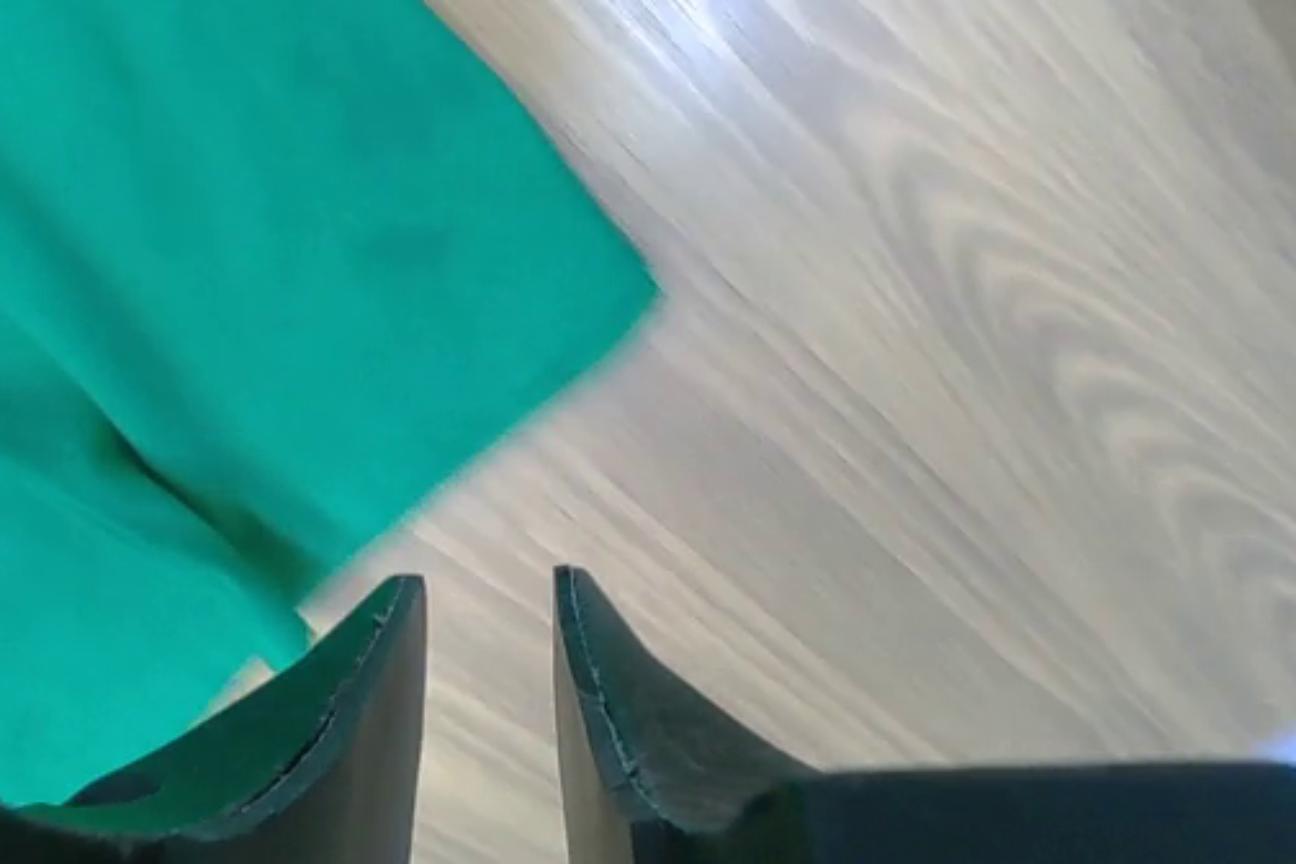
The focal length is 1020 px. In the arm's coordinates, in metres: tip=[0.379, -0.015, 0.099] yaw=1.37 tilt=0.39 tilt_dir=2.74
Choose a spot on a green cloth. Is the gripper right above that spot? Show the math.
Green cloth: pixel (132, 253)
Going straight down, the gripper lands at: (468, 391)
Offset right in the picture ≈ -0.062 m
Offset up in the picture ≈ 0.032 m
Picture right, in the arm's axes = (cos(yaw), sin(yaw)) = (cos(1.37), sin(1.37)) = (0.199, 0.980)
Picture up, in the arm's axes = (-sin(yaw), cos(yaw)) = (-0.980, 0.199)
Move = offset right × picture right + offset up × picture up = -0.062 × (0.199, 0.980) + 0.032 × (-0.980, 0.199) = (-0.044, -0.054) m
Goal = tip + move = (0.379, -0.015) + (-0.044, -0.054) = (0.335, -0.069) m
Length of the move = √((-0.044)² + (-0.054)²) = 0.070 m
Lined up (within 0.02 m)? 0.070 ≥ 0.02, so no
